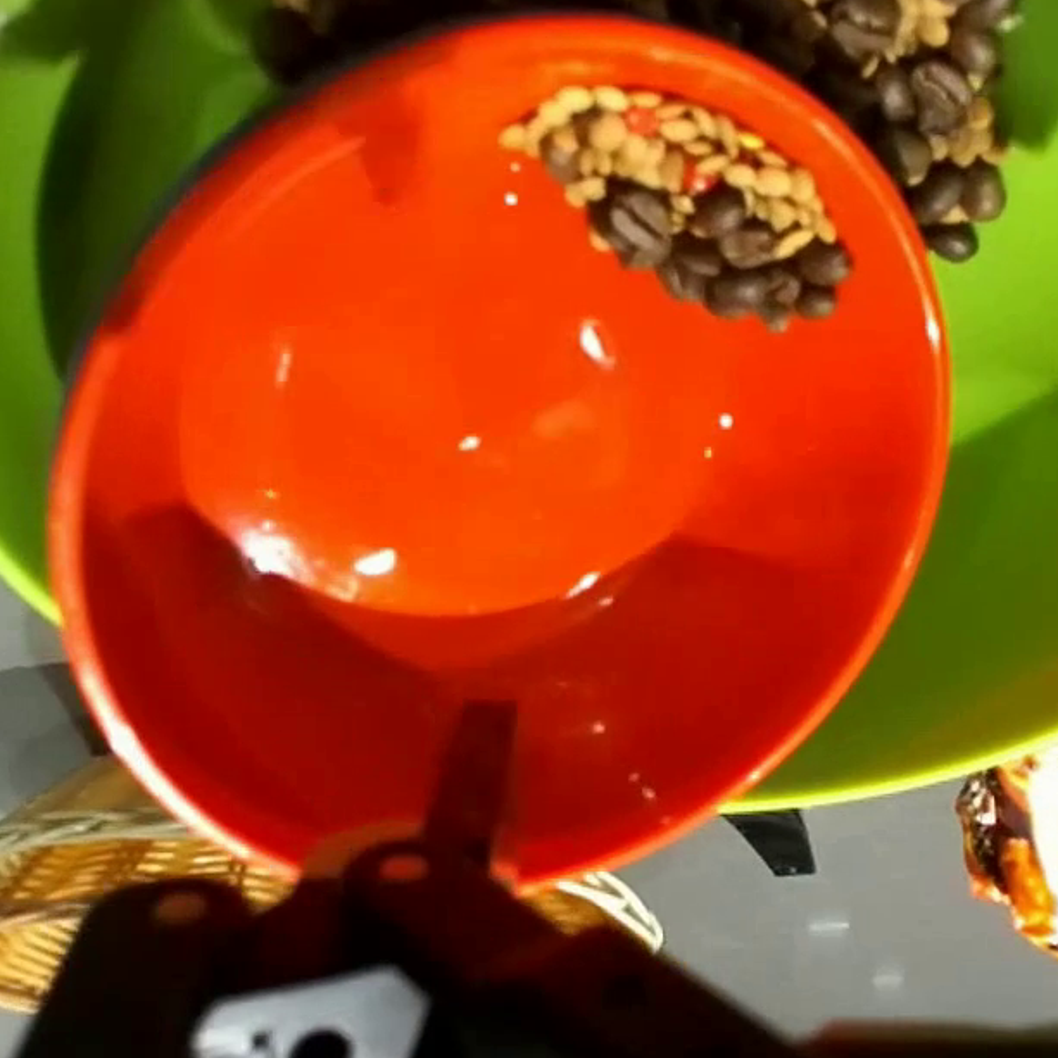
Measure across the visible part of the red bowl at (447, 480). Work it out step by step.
Real span ≈ 13.0 cm
Edges: (65, 418), (939, 474)
Apparent span = √((939 - 65)² + (474 - 418)²) = 876 px
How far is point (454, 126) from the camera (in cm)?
18.4
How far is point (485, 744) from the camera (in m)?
0.14
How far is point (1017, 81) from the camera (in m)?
0.20
